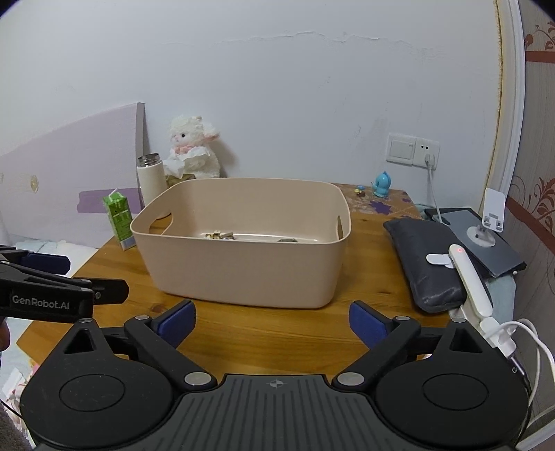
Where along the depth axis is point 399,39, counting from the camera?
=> 494 millimetres
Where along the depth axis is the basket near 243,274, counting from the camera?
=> 309 millimetres
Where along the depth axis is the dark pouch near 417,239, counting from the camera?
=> 400 millimetres
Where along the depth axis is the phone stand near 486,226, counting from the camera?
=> 493 millimetres
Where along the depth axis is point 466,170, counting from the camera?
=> 656 millimetres
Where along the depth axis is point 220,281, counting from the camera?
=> 323 millimetres
